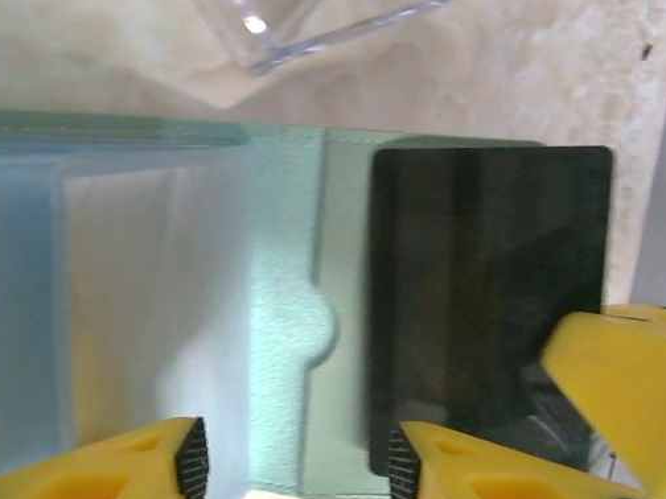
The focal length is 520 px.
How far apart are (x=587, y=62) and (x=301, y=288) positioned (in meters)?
0.253

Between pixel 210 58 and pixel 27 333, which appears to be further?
pixel 210 58

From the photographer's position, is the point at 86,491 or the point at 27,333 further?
the point at 27,333

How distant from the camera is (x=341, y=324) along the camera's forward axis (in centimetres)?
14.3

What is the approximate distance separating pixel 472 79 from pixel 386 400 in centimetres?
13.7

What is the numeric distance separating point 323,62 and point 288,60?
0.045 ft

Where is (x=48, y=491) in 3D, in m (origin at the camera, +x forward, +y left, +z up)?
(0.064, 0.037, -0.031)

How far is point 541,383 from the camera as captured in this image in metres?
0.132

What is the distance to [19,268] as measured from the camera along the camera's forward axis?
0.090 m

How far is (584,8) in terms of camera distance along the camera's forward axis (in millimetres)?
288

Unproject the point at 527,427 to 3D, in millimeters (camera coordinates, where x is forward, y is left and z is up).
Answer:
(134, -49, -45)

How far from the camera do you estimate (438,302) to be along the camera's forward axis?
0.133 meters

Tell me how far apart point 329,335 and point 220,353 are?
30 millimetres

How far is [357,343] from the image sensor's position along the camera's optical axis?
0.467 feet

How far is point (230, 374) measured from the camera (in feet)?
0.452

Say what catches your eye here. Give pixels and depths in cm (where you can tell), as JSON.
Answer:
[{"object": "wallet", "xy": [286, 238], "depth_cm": 14.1}, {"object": "clear box", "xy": [278, 46]}, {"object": "dark card", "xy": [482, 279], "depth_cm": 13.0}]

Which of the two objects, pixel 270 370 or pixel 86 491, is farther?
pixel 270 370

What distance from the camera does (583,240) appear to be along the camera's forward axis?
0.124 m
